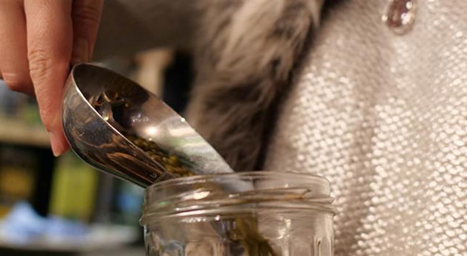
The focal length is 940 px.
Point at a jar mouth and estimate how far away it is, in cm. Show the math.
Pixel: (235, 195)
Endpoints: (146, 199), (329, 190)
Size in pixels = √((329 - 146)² + (199 - 190)²) = 183 px
Real size ≈ 6.7 cm
Distance from the camera = focal length × real size / size in pixels = 940 × 6.7 / 183 = 34.4 cm
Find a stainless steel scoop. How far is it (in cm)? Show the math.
Pixel: (127, 124)
Endpoints: (64, 93), (228, 172)
Size in pixels = √((228 - 64)² + (172 - 93)²) = 182 px
Real size ≈ 7.3 cm
Distance from the camera = focal length × real size / size in pixels = 940 × 7.3 / 182 = 37.7 cm
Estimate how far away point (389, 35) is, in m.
0.463
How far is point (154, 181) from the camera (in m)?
0.366
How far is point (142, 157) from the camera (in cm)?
36.1
